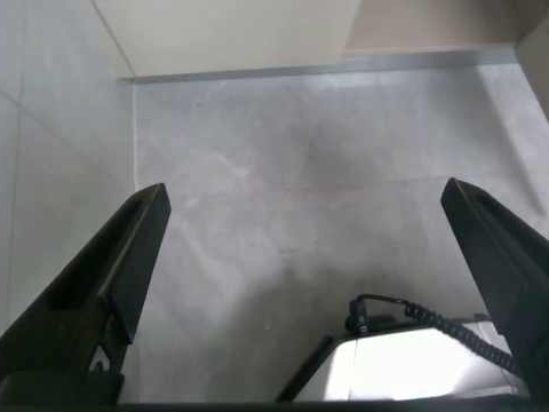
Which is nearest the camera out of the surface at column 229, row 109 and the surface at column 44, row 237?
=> surface at column 44, row 237
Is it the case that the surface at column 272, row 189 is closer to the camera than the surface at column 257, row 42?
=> No
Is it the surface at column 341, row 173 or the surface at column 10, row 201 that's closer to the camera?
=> surface at column 10, row 201
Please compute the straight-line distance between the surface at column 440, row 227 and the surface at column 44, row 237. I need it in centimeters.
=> 71
